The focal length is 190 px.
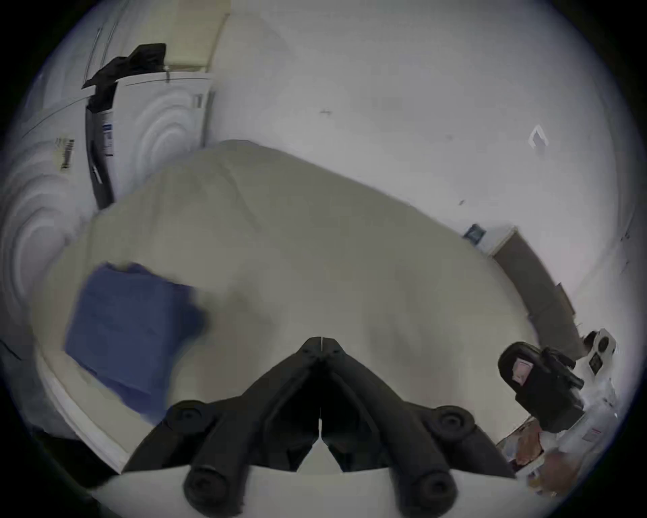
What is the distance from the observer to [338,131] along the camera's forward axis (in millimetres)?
798

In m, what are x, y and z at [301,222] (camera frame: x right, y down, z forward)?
(-0.056, -0.095, 0.474)

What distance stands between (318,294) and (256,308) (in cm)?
11.4

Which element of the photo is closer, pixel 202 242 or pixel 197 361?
pixel 197 361

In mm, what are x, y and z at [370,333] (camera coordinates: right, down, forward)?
(84, 132, 322)

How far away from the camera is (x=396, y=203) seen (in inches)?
35.68

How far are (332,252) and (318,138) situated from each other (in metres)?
0.706

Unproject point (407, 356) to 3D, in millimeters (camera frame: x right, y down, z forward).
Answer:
(158, 183, 311)

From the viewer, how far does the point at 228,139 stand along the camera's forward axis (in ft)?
2.482

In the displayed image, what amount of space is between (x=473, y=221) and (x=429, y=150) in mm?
632

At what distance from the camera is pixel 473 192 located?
916mm

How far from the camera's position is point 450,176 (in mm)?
881

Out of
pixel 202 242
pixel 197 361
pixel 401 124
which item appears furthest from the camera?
pixel 401 124

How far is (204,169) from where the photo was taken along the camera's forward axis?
49.6 centimetres

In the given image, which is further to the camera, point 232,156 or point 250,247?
point 232,156

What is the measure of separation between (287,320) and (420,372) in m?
0.269

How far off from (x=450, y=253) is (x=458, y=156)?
578 mm

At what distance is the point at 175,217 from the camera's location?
0.328m

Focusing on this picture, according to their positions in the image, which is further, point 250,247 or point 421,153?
point 421,153

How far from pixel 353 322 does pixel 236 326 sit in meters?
0.195

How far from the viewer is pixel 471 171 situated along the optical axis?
0.830 meters

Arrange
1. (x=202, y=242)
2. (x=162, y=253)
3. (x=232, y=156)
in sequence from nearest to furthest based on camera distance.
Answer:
(x=162, y=253)
(x=202, y=242)
(x=232, y=156)

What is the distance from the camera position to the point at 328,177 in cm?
79.4
